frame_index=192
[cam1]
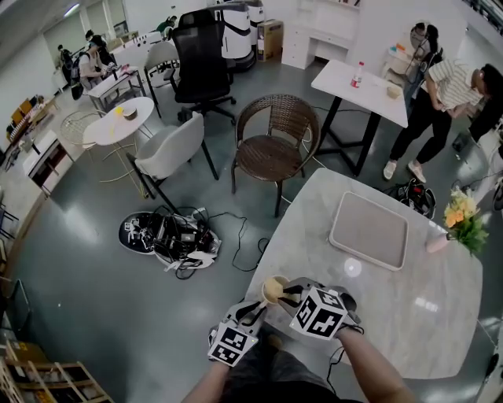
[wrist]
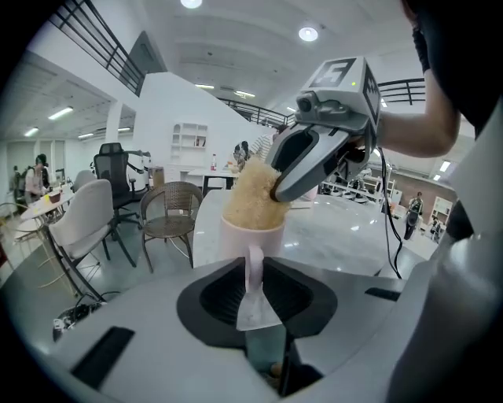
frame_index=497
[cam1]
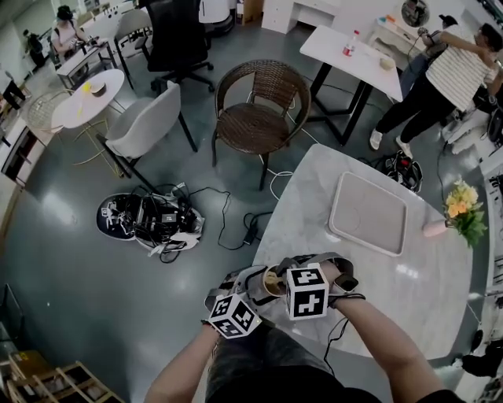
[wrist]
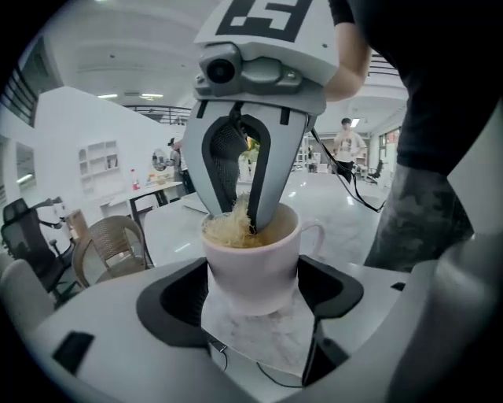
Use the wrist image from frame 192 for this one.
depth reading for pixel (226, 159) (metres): 3.286
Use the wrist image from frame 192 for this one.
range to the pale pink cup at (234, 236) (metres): 0.131
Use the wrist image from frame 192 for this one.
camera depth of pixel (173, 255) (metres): 0.964
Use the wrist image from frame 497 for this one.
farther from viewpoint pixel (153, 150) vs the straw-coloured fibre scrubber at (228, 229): pixel (153, 150)
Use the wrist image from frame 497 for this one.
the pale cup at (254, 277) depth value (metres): 0.065
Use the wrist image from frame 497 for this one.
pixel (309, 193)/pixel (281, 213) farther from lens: pixel (309, 193)
